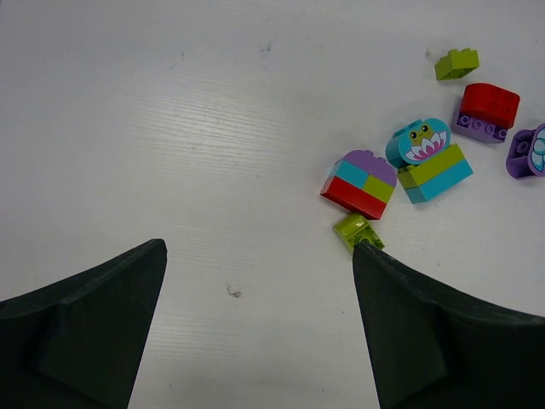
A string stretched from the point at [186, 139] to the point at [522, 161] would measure 37.5 centimetres.
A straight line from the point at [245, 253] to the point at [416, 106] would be 25.9 centimetres long.
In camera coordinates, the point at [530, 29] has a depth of 40.0 centimetres.
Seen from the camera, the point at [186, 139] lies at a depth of 35.7 centimetres.
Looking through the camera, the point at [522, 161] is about 37.1 centimetres away.
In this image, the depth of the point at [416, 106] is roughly 38.3 centimetres.
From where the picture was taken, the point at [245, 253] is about 35.9 centimetres away.
